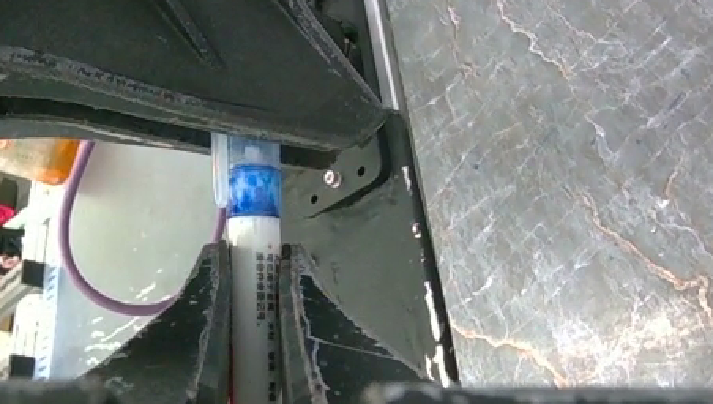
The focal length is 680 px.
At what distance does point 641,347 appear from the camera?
27.7 centimetres

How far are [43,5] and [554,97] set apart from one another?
261 mm

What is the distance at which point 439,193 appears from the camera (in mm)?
367

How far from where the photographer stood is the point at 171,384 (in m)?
0.073

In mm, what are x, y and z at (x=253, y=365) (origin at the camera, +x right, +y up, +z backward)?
(-16, -25, -104)

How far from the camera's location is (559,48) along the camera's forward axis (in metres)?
0.339

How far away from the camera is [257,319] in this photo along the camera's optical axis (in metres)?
0.099

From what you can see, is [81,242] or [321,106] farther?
[81,242]

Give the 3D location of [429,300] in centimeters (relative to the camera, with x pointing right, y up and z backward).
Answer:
(3.5, -4.9, -35.3)

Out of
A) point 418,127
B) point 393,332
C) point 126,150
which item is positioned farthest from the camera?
point 126,150

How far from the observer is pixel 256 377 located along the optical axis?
0.344 ft

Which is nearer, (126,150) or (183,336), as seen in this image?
(183,336)

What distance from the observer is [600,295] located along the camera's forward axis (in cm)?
29.4

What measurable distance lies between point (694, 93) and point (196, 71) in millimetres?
229

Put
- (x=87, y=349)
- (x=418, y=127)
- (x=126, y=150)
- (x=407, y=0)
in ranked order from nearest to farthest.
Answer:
(x=418, y=127), (x=407, y=0), (x=87, y=349), (x=126, y=150)

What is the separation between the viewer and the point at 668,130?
0.293 metres

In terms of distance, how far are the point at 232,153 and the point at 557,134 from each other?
0.222m

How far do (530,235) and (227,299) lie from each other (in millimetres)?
238

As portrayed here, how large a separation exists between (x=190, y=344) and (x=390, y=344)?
0.281 metres

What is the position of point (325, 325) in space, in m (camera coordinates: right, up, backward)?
(-0.005, -0.017, -0.097)

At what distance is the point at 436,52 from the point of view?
0.395 meters

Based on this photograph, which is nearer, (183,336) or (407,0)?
(183,336)
